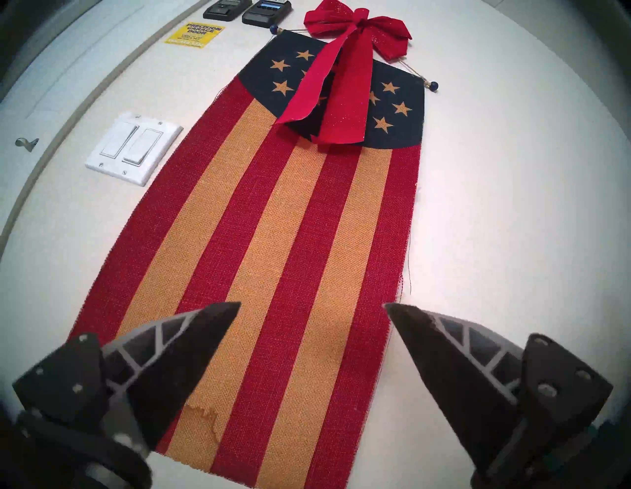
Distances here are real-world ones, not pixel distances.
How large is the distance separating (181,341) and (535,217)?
0.578 m

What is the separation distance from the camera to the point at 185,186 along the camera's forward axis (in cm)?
29.5

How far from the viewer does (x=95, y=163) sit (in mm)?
290

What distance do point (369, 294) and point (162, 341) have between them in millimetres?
253

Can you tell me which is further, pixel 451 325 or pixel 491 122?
pixel 491 122

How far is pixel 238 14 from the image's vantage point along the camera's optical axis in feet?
1.511

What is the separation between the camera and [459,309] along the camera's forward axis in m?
0.316

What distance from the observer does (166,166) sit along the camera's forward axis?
288mm

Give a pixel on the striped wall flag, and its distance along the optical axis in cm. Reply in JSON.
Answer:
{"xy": [273, 238], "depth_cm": 29.7}

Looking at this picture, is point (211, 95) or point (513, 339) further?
point (211, 95)

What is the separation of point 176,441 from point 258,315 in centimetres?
15.9

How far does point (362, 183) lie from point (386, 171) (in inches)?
1.83

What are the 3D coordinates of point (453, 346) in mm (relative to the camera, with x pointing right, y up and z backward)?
(42, -31, -67)

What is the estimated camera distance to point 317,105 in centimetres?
38.3

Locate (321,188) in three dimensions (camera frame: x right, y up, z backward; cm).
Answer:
(1.2, 7.5, -33.0)

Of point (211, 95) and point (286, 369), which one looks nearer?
point (286, 369)

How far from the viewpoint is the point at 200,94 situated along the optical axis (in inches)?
14.14

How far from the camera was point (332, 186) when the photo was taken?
33.3 centimetres
